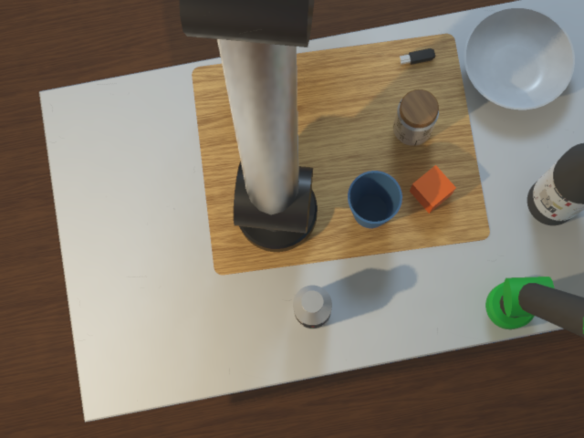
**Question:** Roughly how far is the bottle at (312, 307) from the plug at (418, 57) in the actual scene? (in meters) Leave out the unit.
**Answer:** 0.45

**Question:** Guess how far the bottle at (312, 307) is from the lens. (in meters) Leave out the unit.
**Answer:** 1.19

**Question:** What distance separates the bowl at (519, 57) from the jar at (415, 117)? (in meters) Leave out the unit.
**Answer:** 0.24

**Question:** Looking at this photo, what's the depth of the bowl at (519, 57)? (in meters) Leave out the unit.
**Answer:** 1.39

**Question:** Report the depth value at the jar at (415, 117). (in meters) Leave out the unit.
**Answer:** 1.27

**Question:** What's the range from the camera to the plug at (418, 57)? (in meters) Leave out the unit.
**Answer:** 1.38

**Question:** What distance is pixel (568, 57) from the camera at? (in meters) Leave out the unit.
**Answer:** 1.36

